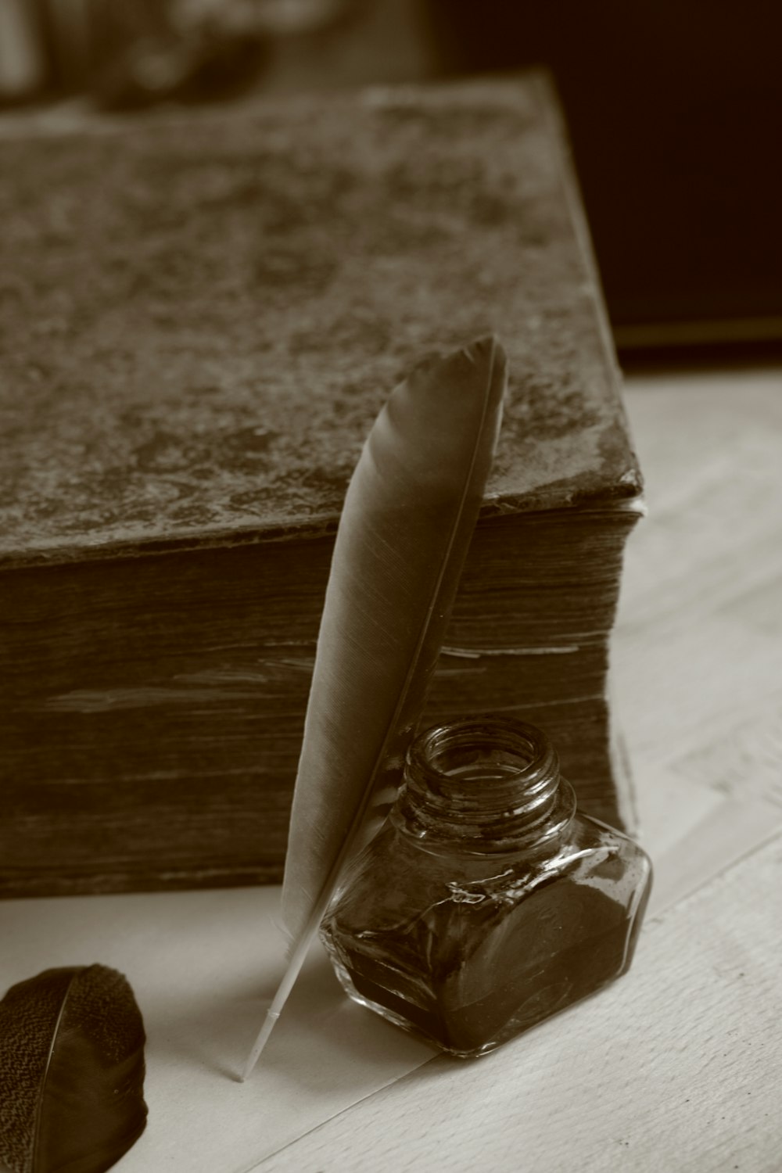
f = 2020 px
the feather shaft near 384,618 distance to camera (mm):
356
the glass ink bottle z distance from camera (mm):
358
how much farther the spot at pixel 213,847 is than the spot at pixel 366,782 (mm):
72
